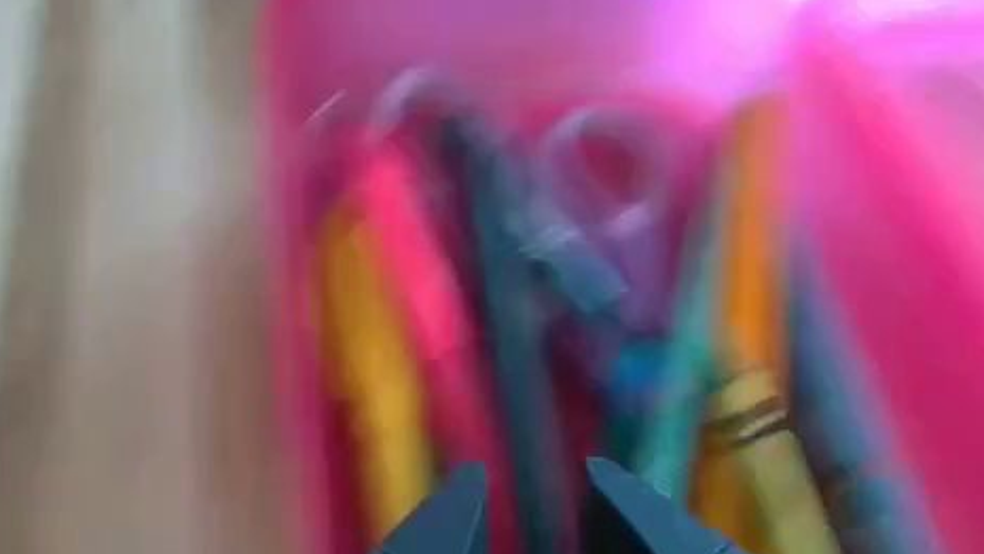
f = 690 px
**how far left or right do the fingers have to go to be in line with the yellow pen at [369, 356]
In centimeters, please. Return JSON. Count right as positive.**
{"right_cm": -3}

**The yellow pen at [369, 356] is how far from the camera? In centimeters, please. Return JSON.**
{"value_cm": 14}

